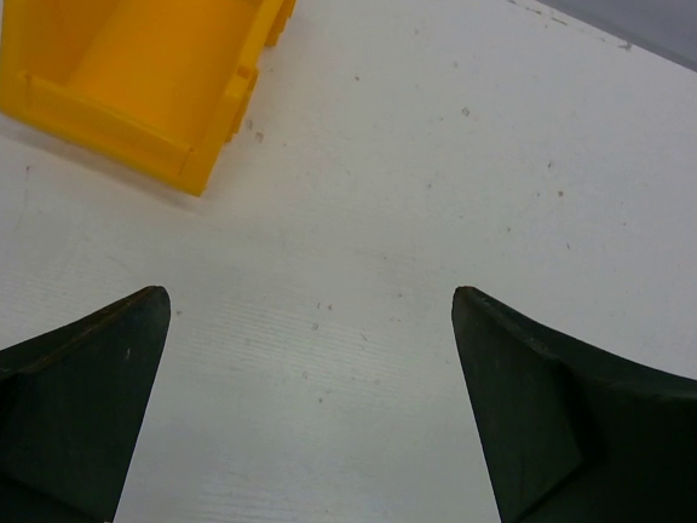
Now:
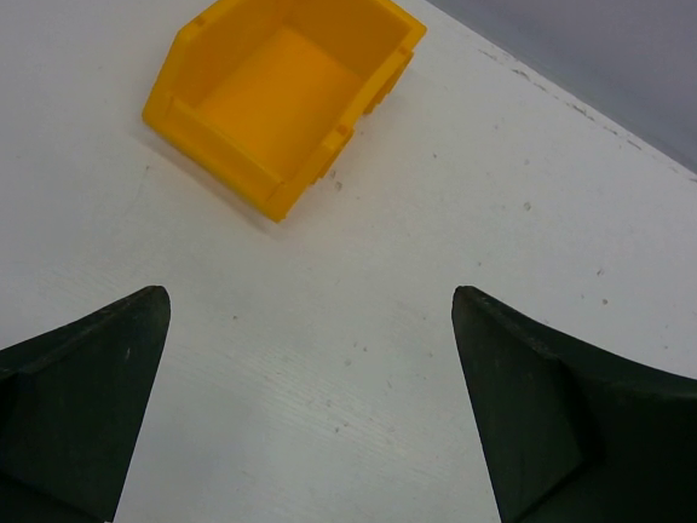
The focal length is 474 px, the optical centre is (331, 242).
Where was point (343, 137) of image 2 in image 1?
[246, 80]
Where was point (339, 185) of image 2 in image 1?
[259, 136]
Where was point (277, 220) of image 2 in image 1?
[198, 193]
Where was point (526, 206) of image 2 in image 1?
[465, 112]
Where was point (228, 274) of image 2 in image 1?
[158, 267]
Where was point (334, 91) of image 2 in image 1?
[228, 28]
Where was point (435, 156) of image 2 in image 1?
[357, 79]
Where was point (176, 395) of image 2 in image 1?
hidden
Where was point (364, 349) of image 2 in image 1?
[329, 308]
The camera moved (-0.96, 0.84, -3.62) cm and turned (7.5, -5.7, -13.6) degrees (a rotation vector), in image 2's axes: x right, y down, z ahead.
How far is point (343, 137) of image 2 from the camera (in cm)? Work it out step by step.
Same point in image 1: (246, 80)
Lens distortion: small
Corrected for the turn = (246, 80) rotated by (-7.5, 5.7, 13.6) degrees = (327, 138)
Disparity in x = 327 - 343 = -16 px
Pixels from centre = 327 - 331 = -4 px
Depth = (focal length · move right - pixels from centre · move ahead) / disparity = (474 · (-0.96) - (-4) · (-3.62)) / (-16) = (-455.04 - 14.48) / (-16) = -469.52 / (-16) = 29.3 cm
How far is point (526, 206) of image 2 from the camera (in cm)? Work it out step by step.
Same point in image 1: (465, 112)
Lens distortion: small
Corrected for the turn = (465, 112) rotated by (-7.5, 5.7, 13.6) degrees = (534, 214)
Disparity in x = 534 - 526 = 8 px, too small to triangulate
Depth by eye ≈ 42.8 cm
